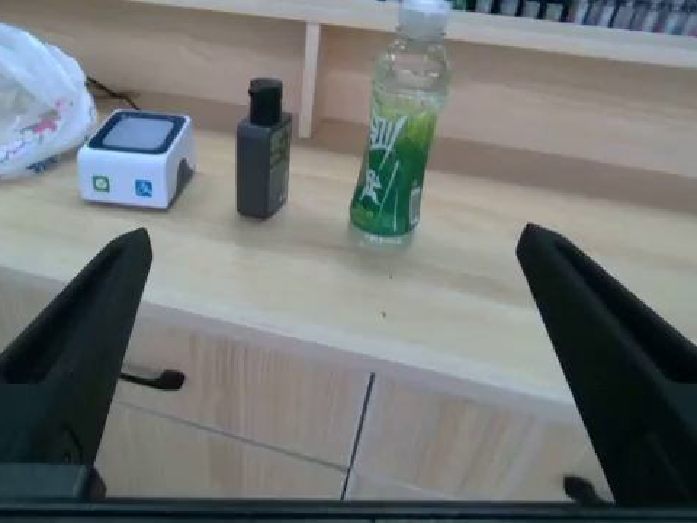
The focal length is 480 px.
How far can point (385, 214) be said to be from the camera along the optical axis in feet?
1.483

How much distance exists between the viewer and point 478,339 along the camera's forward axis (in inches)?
15.65

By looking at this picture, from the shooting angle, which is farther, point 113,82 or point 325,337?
point 113,82

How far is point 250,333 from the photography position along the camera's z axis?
1.217 ft

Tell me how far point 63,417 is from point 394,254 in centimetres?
41.6

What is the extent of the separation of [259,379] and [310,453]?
10.1 centimetres

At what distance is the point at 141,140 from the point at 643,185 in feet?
2.113

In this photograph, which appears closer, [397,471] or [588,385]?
[588,385]

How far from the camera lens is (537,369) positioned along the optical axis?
0.377 metres

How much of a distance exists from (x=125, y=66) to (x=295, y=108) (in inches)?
12.19

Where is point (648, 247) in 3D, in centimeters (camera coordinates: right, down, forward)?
(32.3, -1.5, 54.8)

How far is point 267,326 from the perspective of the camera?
0.373m

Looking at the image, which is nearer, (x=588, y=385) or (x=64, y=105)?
(x=588, y=385)

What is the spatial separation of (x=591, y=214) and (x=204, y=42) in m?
0.616

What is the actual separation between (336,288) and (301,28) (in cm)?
46.5

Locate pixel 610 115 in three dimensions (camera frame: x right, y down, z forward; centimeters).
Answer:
(35.4, -19.8, 68.1)

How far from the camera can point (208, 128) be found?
27.00 inches

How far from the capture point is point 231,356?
38.5 cm

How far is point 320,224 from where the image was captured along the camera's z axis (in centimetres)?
50.5

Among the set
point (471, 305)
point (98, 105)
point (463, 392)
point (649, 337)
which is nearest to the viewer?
point (649, 337)

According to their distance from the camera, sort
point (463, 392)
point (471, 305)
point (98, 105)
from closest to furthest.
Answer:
point (463, 392) → point (471, 305) → point (98, 105)

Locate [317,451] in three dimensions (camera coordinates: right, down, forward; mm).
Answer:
(-29, 174, 436)

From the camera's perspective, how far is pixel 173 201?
0.506 m
